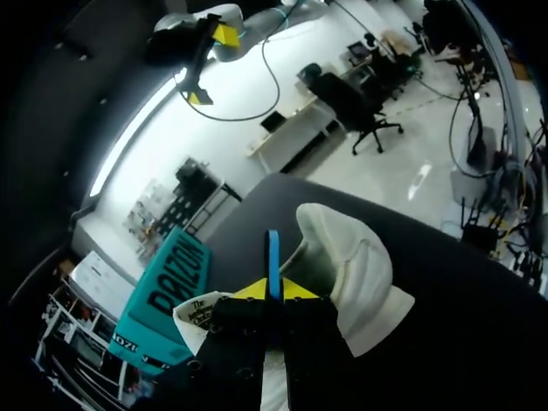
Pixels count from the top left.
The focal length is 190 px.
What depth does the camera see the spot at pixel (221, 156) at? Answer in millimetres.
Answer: 2805 millimetres from the camera.
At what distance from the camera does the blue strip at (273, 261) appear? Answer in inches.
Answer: Around 4.5 inches.
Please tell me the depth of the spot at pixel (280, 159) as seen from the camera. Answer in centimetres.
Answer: Its depth is about 311.5 centimetres.
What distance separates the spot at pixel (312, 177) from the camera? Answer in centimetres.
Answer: The depth is 236.7 centimetres.
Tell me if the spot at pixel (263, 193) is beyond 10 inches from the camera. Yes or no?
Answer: yes
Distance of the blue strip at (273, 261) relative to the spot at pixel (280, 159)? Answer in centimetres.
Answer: That's roughly 311.4 centimetres.
